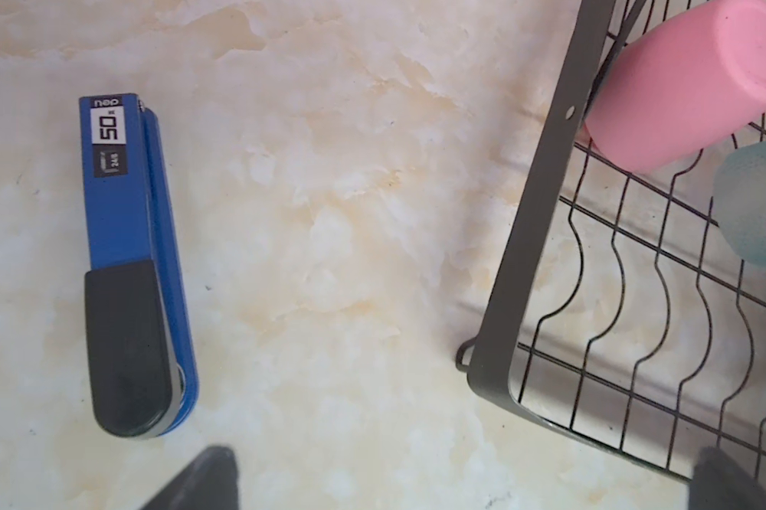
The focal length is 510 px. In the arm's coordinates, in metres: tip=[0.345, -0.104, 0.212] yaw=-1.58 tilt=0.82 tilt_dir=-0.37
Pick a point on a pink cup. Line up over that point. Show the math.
Pink cup: at (709, 70)
Spot straight below the gripper: (317, 394)
Offset right in the image ≈ 0.172 m
Offset up in the image ≈ 0.148 m
Image right, in the arm's axes = (cos(yaw), sin(yaw)) = (cos(-1.58), sin(-1.58)) = (-0.009, -1.000)
Image up, in the arm's axes = (-sin(yaw), cos(yaw)) = (1.000, -0.009)
Move = offset right * image right + offset up * image up = 0.172 * (-0.009, -1.000) + 0.148 * (1.000, -0.009) = (0.146, -0.173) m
Target = tip + move = (0.345, -0.104) + (0.146, -0.173) = (0.491, -0.277) m
Distance to move = sqrt(0.146^2 + (-0.173)^2) = 0.226 m
Lined up to begin with (within 0.02 m)? 0.226 >= 0.02, so no
